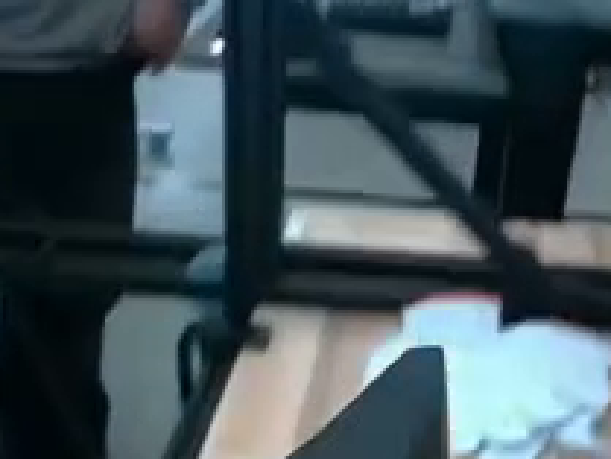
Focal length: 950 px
From the viewpoint of this photo, the person at pixel (1, 51) is 107.3 centimeters away.
Subtracting the depth of the point at (501, 363) from that of the point at (10, 30) gives 42.0 centimeters.
Depth-wise, of the point at (48, 150) and the point at (138, 229), the nearer is the point at (138, 229).
Of the point at (270, 7) and the point at (320, 457), the one nearer the lens is the point at (320, 457).
